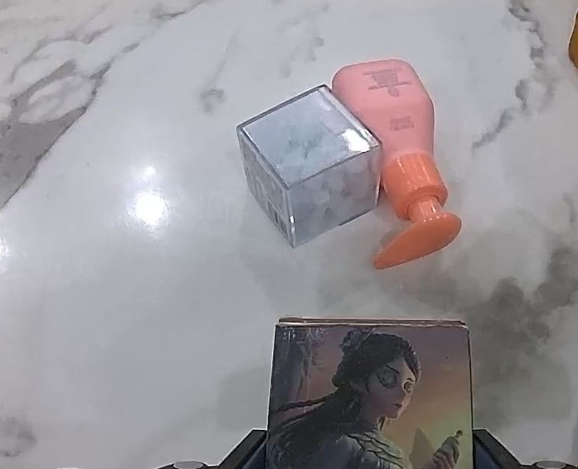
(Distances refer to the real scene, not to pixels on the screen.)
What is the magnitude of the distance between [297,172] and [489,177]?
0.105 meters

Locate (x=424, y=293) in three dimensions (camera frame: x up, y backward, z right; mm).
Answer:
(-24, -225, 56)

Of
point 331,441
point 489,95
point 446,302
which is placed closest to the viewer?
point 331,441

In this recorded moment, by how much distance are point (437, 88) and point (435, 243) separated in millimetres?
118

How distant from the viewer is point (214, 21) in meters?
0.342

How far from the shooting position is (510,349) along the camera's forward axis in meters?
0.208

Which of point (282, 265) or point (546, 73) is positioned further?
point (546, 73)

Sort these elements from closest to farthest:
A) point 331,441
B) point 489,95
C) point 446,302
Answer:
1. point 331,441
2. point 446,302
3. point 489,95

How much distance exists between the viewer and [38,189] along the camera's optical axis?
27.4 cm

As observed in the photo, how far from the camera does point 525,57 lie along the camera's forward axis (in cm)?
31.3

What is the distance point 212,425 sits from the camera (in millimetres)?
200

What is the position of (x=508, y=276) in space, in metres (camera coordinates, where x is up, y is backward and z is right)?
(-0.017, -0.227, 0.095)

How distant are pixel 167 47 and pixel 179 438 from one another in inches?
9.35

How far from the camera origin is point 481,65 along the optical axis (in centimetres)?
30.8

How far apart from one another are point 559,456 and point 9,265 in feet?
0.859

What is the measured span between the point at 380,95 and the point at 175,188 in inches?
4.16

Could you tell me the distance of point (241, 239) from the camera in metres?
0.246

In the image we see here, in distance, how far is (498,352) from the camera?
20.8 cm

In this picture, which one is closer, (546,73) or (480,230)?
(480,230)

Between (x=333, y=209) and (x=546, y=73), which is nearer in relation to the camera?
(x=333, y=209)

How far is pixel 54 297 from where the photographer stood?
0.238 meters

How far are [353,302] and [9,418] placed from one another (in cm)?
15.7

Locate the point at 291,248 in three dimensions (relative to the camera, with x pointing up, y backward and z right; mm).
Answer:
(-6, -241, 1)
